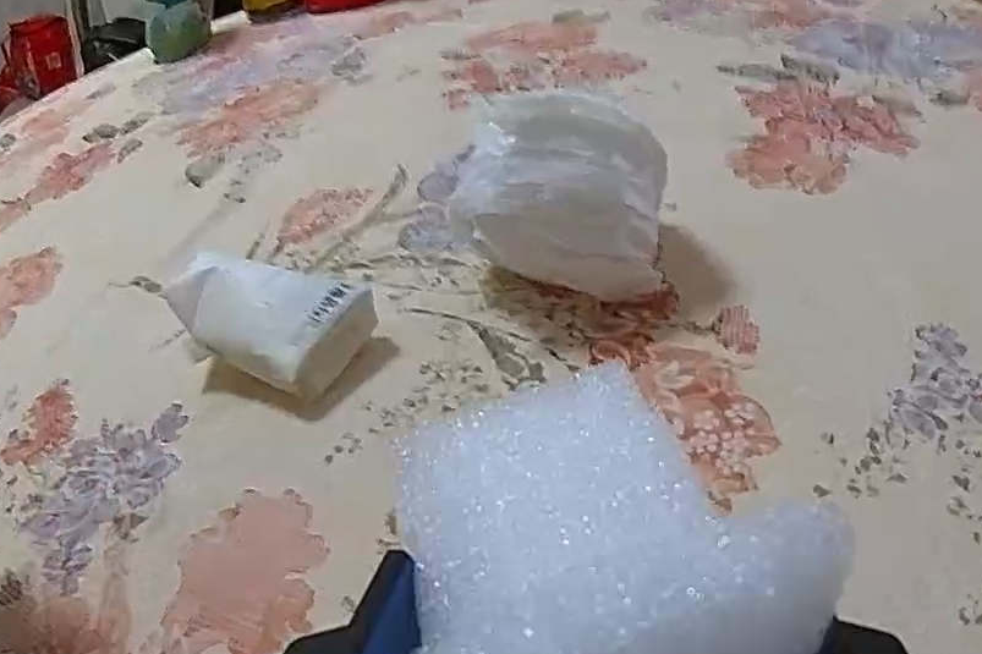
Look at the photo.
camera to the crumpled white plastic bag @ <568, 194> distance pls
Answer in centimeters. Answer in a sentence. Relative to the camera, the crumpled white plastic bag @ <568, 194> sits at a depth of 23.1 cm.
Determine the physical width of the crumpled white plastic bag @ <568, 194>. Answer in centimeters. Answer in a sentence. The crumpled white plastic bag @ <568, 194> has a width of 7.1 cm.
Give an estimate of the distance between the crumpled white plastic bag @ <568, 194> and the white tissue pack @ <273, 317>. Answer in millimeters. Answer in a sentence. A string stretched from the crumpled white plastic bag @ <568, 194> to the white tissue pack @ <273, 317> would measure 105 mm.
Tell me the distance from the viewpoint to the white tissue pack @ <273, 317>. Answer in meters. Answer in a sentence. Relative to the camera, the white tissue pack @ <273, 317> sits at a depth of 0.234 m.
